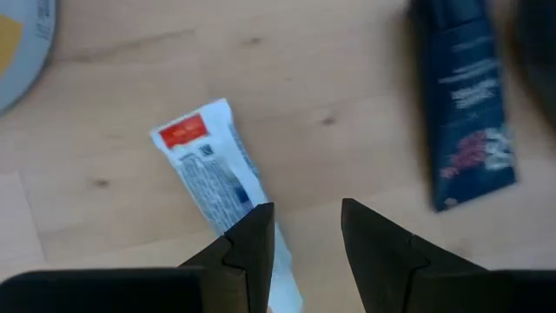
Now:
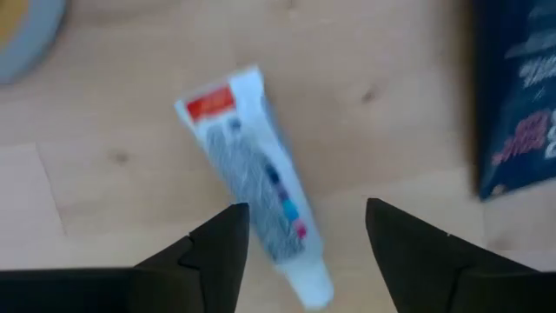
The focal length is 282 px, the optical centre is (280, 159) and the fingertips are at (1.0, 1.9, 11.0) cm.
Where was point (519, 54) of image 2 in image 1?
[451, 80]
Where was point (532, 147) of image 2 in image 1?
[474, 161]
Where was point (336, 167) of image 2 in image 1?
[302, 184]
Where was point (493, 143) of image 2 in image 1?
[441, 158]
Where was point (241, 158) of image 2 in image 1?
[212, 179]
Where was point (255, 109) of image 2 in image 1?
[225, 134]
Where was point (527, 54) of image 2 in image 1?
[459, 80]
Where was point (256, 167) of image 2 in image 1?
[227, 187]
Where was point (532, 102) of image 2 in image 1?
[470, 121]
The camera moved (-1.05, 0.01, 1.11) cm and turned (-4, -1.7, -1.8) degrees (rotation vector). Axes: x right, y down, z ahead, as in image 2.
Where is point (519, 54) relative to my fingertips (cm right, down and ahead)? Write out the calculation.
Match in image 1: (451, 80)
Lens distortion: small
Corrected for the turn = (451, 80) rotated by (4, 1.7, 1.8) degrees = (469, 62)
Disparity in x = 469 - 519 = -50 px
Pixels from centre = 469 - 280 = 189 px
Depth = (focal length * move right - pixels from centre * move ahead) / disparity = (282 * (-1.05) - 189 * 1.11) / (-50) = (-296.1 - 209.79) / (-50) = -505.89 / (-50) = 10.1 cm
Right of the camera = (x - centre x) * depth / focal length = (519 - 280) * 10.1 / 282 = 8.6 cm
Down from the camera = (y - centre y) * depth / focal length = (54 - 159) * 10.1 / 282 = -3.8 cm
Offset = (right, down, depth) - fingertips = (8.6, -3.8, 10.1) - (1.0, 1.9, 11.0) = (7.6, -5.7, -0.9) cm
Between the fingers? no
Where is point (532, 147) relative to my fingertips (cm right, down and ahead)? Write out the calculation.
Match in image 1: (474, 161)
Lens distortion: small
Corrected for the turn = (474, 161) rotated by (4, 1.7, 1.8) degrees = (487, 147)
Disparity in x = 487 - 532 = -45 px
Pixels from centre = 487 - 280 = 207 px
Depth = (focal length * move right - pixels from centre * move ahead) / disparity = (282 * (-1.05) - 207 * 1.11) / (-45) = (-296.1 - 229.77) / (-45) = -525.87 / (-45) = 11.7 cm
Right of the camera = (x - centre x) * depth / focal length = (532 - 280) * 11.7 / 282 = 10.5 cm
Down from the camera = (y - centre y) * depth / focal length = (147 - 159) * 11.7 / 282 = -0.5 cm
Offset = (right, down, depth) - fingertips = (10.5, -0.5, 11.7) - (1.0, 1.9, 11.0) = (9.5, -2.4, 0.7) cm
Between the fingers? no
